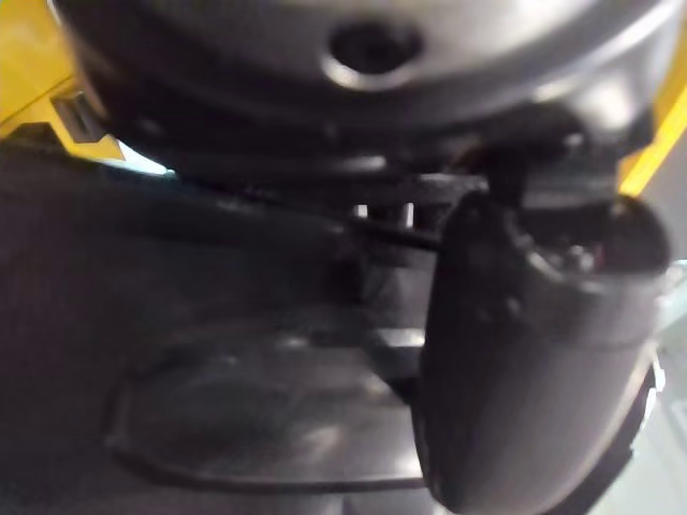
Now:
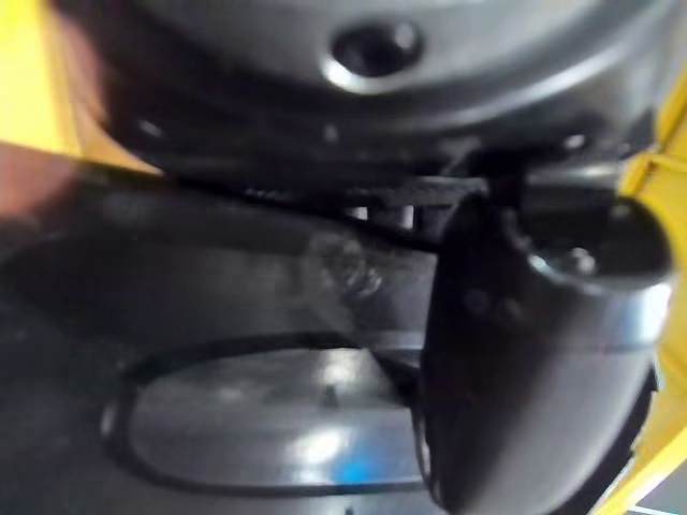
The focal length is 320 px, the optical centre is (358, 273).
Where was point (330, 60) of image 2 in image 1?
moved
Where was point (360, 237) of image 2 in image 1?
moved
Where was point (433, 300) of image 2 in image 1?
on the gripper
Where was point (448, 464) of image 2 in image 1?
on the gripper
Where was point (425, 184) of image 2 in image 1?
on the gripper
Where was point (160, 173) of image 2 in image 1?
on the gripper
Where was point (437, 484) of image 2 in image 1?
on the gripper
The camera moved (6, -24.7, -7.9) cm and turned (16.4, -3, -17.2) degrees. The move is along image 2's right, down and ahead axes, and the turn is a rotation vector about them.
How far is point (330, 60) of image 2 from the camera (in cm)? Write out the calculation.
Match in image 1: it moved, so can't triangulate
Depth ≈ 4.2 cm
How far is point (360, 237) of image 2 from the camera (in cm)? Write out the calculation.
Match in image 1: it moved, so can't triangulate
Depth ≈ 8.2 cm
